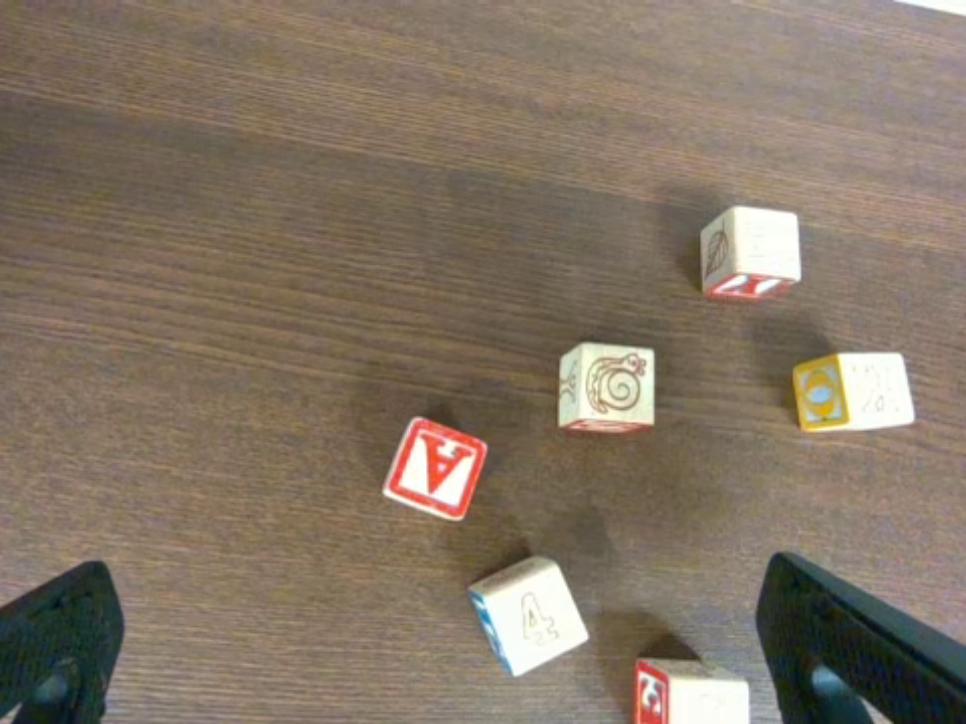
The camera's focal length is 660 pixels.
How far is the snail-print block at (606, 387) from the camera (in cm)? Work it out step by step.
Actual size ≈ 3.4 cm
Edge pixels: (605, 431), (608, 345)
Size in pixels = √((608 - 605)² + (431 - 345)²) = 86 px
Depth = focal length × actual size / size in pixels = 660 × 3.4 / 86 = 26.1 cm
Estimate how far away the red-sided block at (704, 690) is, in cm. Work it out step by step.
Actual size ≈ 4.2 cm
Edge pixels: (634, 690), (749, 690)
Size in pixels = 749 - 634 = 115 px
Depth = focal length × actual size / size in pixels = 660 × 4.2 / 115 = 24.1 cm
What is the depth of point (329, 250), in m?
0.289
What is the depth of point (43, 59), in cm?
29.3
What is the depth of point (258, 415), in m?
0.268
